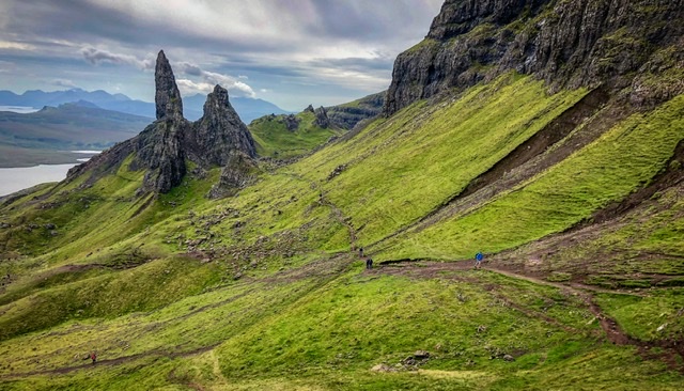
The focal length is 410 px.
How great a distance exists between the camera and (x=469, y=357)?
4097 cm

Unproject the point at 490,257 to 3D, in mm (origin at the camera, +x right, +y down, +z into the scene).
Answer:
(22675, 9578, 63219)

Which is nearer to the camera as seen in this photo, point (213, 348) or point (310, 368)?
point (310, 368)

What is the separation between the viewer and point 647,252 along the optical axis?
48094 millimetres

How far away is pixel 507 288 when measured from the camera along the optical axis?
51.2m

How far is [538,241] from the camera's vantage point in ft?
207

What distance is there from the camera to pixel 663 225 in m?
52.1

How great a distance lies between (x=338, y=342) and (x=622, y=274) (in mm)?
33762

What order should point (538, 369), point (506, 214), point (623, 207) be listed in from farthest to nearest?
point (506, 214) > point (623, 207) > point (538, 369)

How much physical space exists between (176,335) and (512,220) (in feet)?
210

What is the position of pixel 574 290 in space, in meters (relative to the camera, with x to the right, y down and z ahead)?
(26.37, 10.73, 46.81)

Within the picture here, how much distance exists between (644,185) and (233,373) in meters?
67.9

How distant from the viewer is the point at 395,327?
163 ft

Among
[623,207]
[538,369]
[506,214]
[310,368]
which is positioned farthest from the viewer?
[506,214]

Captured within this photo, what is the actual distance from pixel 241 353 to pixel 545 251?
44.9 m

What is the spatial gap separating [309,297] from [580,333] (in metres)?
41.5

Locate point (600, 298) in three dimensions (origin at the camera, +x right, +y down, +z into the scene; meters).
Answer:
(27.46, 10.97, 43.91)

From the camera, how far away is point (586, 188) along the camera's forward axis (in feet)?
235

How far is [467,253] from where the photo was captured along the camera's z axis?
221 ft

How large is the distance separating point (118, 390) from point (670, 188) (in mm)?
87894

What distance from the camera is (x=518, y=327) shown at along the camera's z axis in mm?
43031

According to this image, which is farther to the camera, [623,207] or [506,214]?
[506,214]

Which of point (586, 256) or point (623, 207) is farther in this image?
point (623, 207)
